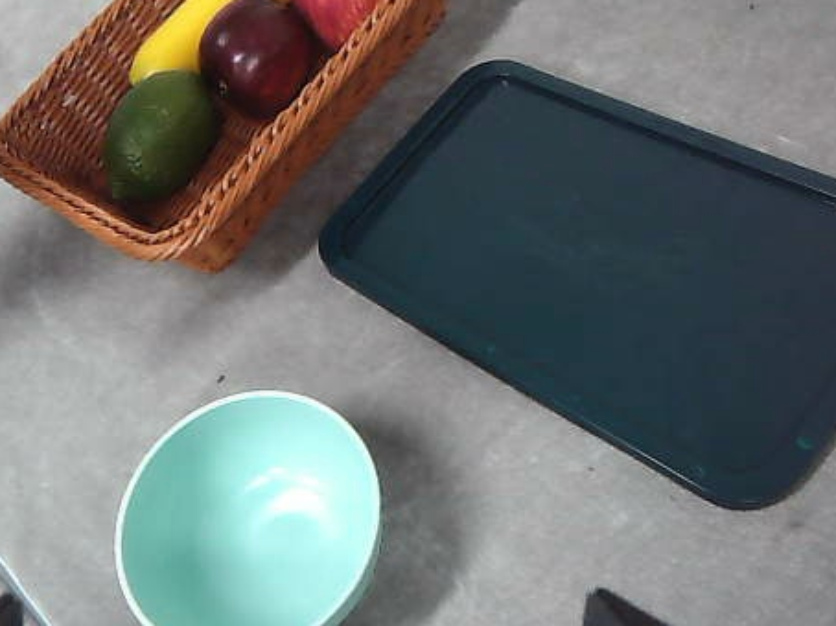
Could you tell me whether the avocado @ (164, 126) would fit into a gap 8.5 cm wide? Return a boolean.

True

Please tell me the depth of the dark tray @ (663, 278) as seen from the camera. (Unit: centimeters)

The camera is 39.0 cm from the dark tray @ (663, 278).

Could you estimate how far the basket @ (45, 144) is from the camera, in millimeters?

It's about 517 mm away.

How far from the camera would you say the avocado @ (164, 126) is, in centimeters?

Somewhere near 46.1 cm.

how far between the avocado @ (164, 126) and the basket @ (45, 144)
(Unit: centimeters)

I get 10.1 cm.

